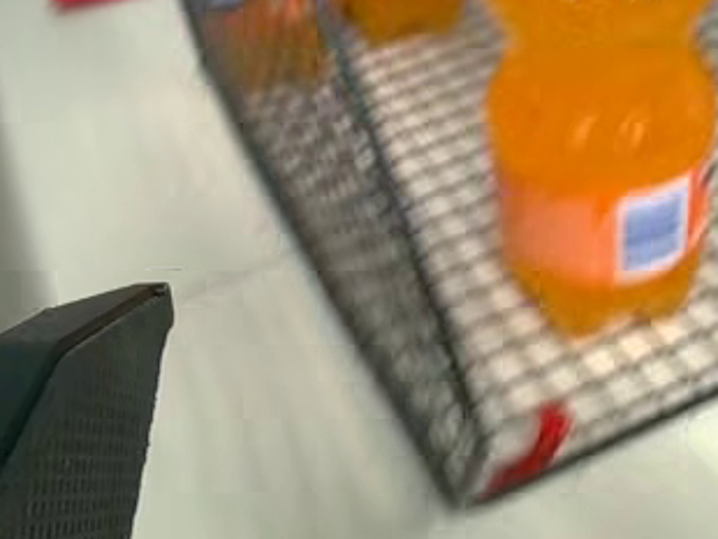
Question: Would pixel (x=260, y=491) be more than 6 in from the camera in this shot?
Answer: yes

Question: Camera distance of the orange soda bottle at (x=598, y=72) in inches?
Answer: ~8.9 in

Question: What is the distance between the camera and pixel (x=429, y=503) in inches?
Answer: ~10.3 in

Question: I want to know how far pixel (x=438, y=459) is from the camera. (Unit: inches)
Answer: ~10.5 in

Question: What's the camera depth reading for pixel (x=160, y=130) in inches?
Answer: ~15.2 in

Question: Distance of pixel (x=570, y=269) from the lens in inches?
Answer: ~10.8 in

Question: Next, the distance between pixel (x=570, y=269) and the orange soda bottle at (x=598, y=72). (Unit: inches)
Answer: ~2.7 in

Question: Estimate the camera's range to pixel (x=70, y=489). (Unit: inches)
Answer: ~3.0 in

